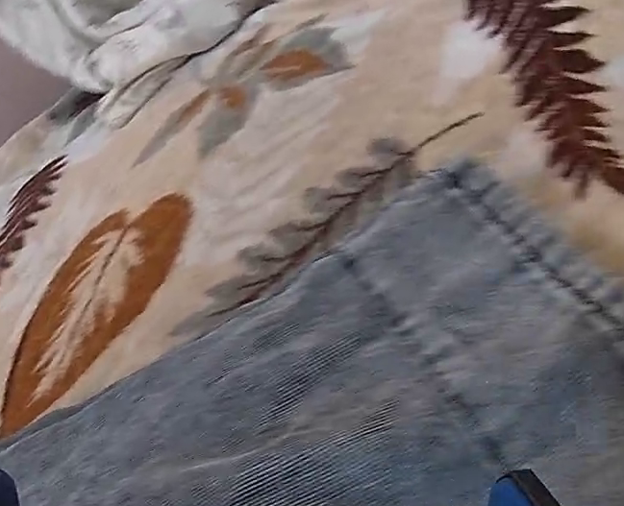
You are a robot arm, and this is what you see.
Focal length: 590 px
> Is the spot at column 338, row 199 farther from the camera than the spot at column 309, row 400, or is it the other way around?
the spot at column 338, row 199
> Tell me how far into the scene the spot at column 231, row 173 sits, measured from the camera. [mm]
340 millimeters
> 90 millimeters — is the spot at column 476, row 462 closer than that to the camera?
no
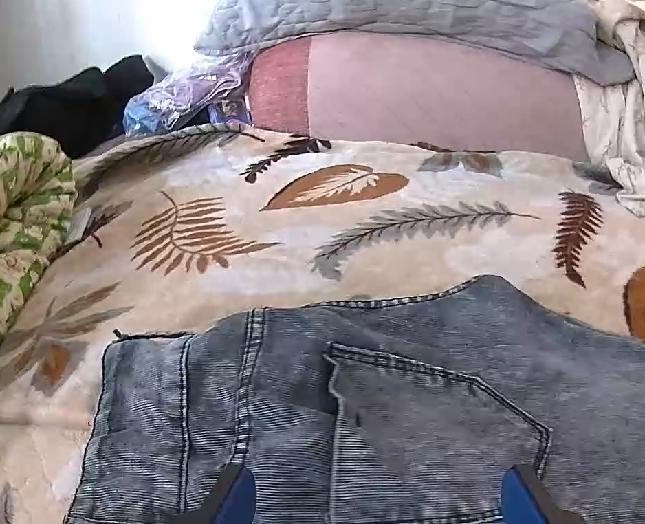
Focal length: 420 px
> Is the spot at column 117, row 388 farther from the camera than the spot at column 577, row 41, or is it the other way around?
the spot at column 577, row 41
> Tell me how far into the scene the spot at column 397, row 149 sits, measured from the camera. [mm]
586 millimeters
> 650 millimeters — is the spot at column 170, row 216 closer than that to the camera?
yes
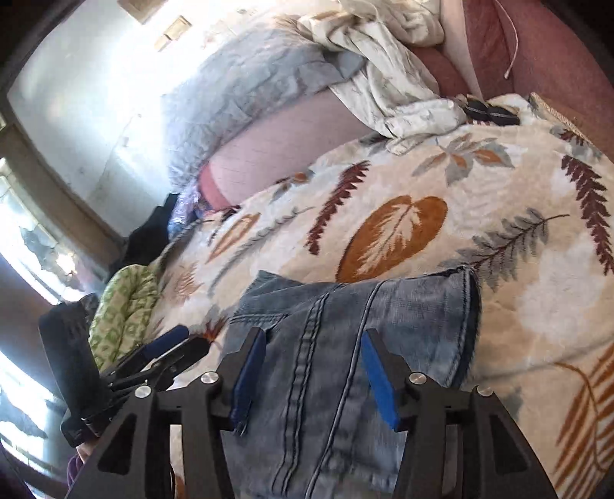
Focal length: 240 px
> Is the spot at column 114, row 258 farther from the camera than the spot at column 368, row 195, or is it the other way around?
the spot at column 114, row 258
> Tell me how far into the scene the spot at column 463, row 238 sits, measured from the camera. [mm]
212 millimeters
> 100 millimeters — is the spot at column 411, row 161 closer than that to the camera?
no
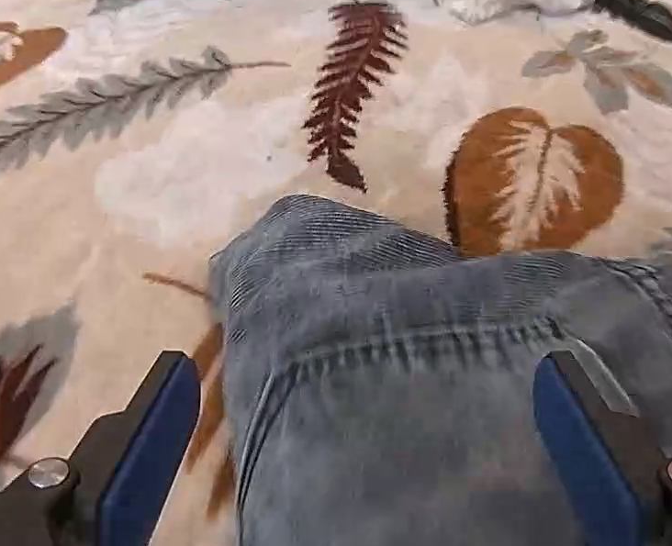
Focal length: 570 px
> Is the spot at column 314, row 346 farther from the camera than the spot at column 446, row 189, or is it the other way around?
the spot at column 446, row 189
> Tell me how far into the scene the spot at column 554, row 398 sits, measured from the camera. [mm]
103 millimeters
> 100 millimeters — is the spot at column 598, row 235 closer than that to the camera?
no
